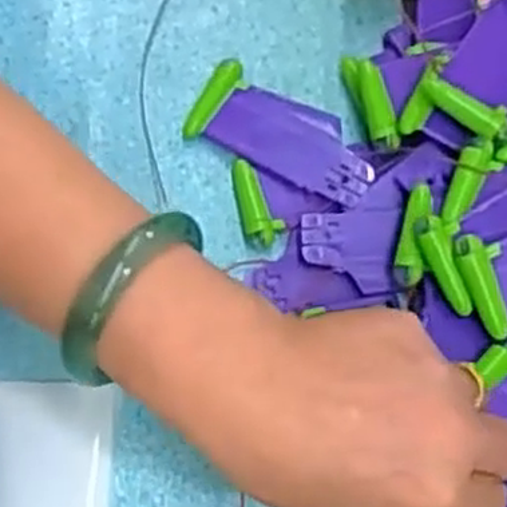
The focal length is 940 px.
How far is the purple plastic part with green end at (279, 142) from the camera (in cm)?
43.6
